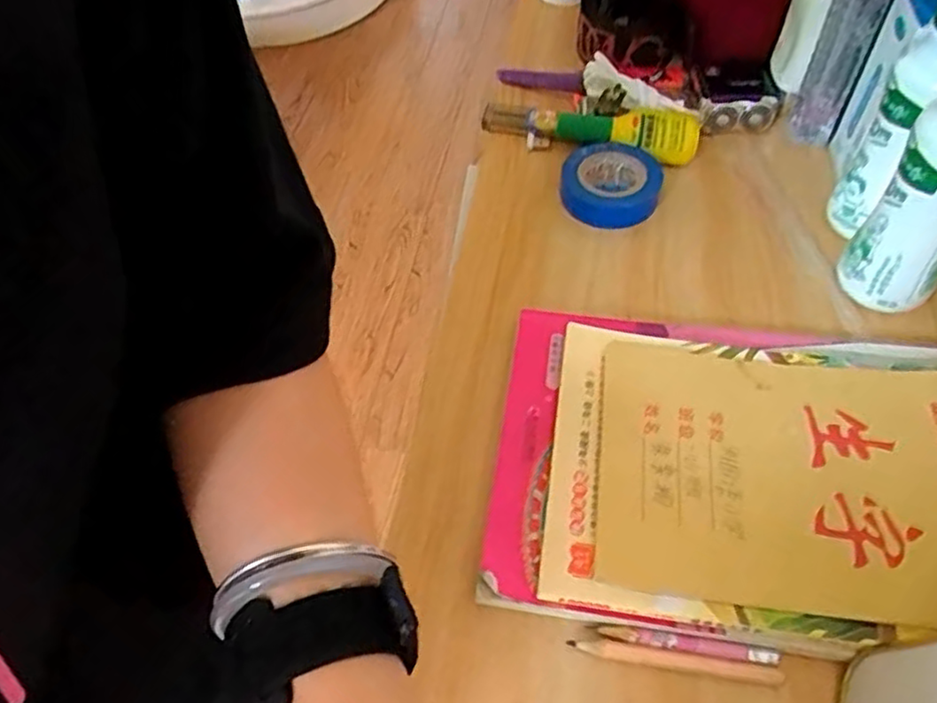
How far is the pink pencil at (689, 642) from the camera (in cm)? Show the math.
Edge pixels: (597, 628), (781, 659)
True span parallel to the image plane ≈ 8.1 cm
Span in pixels = √((781 − 597)² + (659 − 628)²) = 187 px
Focal length ≈ 690 px
Distance from the camera = focal length × true span / span in pixels = 690 × 8.1 / 187 = 29.9 cm
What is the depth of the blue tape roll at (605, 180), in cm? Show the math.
Edge pixels: (559, 184), (662, 184)
True span parallel to the image plane ≈ 7.1 cm
Span in pixels = 662 − 559 = 103 px
Distance from the camera = focal length × true span / span in pixels = 690 × 7.1 / 103 = 47.6 cm
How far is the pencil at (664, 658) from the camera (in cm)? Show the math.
Edge pixels: (568, 642), (784, 680)
True span parallel to the image plane ≈ 9.5 cm
Span in pixels = √((784 − 568)² + (680 − 642)²) = 219 px
Distance from the camera = focal length × true span / span in pixels = 690 × 9.5 / 219 = 29.9 cm
